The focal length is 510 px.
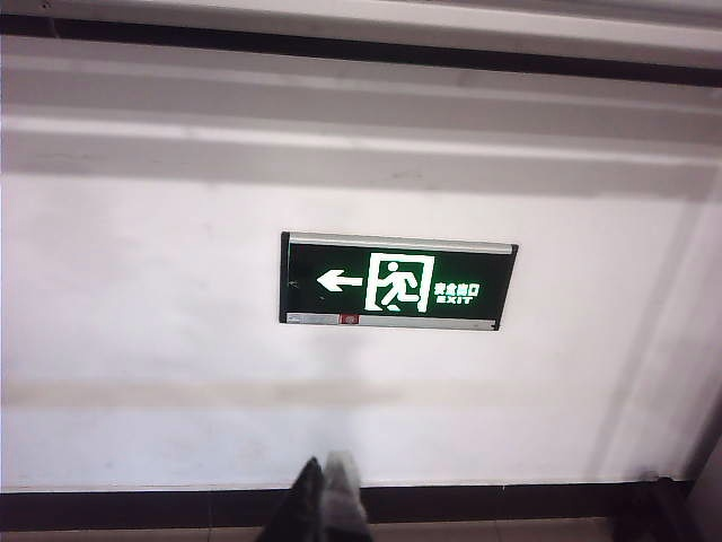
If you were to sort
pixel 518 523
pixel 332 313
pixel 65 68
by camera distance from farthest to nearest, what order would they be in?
pixel 518 523, pixel 332 313, pixel 65 68

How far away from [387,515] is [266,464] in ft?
0.997

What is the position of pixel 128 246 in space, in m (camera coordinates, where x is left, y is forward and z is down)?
(0.364, 0.783, -0.034)

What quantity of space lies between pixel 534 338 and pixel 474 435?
25.1 centimetres

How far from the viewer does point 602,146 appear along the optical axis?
788 millimetres

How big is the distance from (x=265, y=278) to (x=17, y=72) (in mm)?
428

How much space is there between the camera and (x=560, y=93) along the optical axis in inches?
29.24

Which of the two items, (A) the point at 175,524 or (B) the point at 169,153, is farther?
(A) the point at 175,524

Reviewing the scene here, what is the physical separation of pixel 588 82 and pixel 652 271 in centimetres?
36.6

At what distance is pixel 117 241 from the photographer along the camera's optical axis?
77.7cm

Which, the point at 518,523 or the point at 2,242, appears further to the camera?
the point at 518,523

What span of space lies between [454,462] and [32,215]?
88.9cm

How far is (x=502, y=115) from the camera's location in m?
0.750

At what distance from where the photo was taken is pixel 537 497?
1.153 meters

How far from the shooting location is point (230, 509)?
42.08 inches

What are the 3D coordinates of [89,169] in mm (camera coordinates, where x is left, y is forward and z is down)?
(391, 725, -140)

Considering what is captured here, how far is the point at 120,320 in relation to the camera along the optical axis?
0.840m

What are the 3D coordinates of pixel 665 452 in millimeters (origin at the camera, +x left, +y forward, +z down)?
(-654, 1133, 402)

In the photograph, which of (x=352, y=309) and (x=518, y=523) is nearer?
(x=352, y=309)

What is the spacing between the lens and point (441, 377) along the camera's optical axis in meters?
0.967

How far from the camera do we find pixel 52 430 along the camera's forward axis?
93.7 centimetres

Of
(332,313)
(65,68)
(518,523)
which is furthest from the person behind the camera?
(518,523)

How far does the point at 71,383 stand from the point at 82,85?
0.506m
